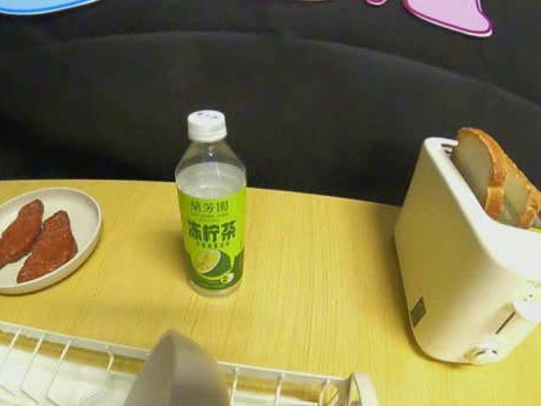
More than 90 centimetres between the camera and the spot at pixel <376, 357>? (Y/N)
N
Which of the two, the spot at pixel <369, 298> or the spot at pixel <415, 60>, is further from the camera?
The spot at pixel <415, 60>
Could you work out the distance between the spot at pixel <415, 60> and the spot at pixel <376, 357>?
45.0 centimetres
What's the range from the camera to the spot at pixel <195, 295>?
39.4 centimetres
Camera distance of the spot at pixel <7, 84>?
49.3 centimetres
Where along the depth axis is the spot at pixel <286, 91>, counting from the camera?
53.0 centimetres
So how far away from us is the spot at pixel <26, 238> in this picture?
43.0 centimetres
